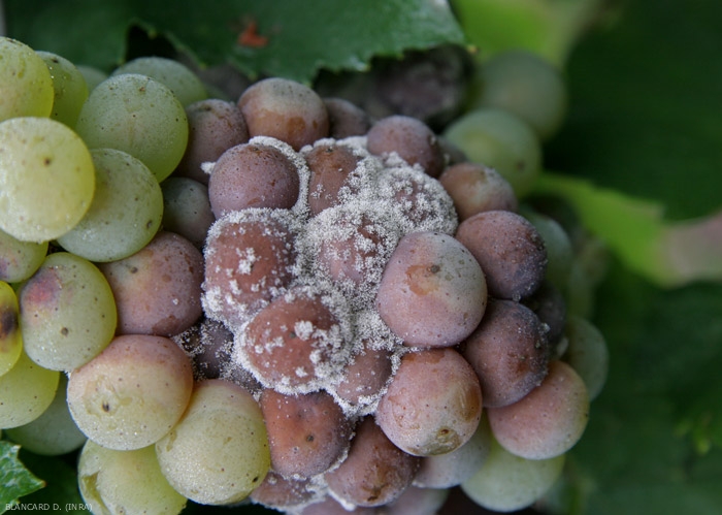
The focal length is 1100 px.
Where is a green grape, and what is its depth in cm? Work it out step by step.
Pixel: (131, 391)
Edge pixels: (78, 426), (186, 355)
Span in the image = √((186 - 78)² + (426 - 355)²) = 129 px
True span ≈ 1.5 cm
Distance from the camera = focal length × true span / span in the image = 1100 × 1.5 / 129 = 12.8 cm
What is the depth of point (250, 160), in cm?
13.2
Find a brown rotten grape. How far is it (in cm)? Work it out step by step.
Pixel: (431, 291)
Edge pixels: (426, 232), (436, 346)
Span in the image = √((436 - 426)² + (346 - 232)²) = 114 px
True span ≈ 1.3 cm
Distance from the camera = focal length × true span / span in the image = 1100 × 1.3 / 114 = 12.5 cm
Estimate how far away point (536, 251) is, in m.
0.138
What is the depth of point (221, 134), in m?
0.139
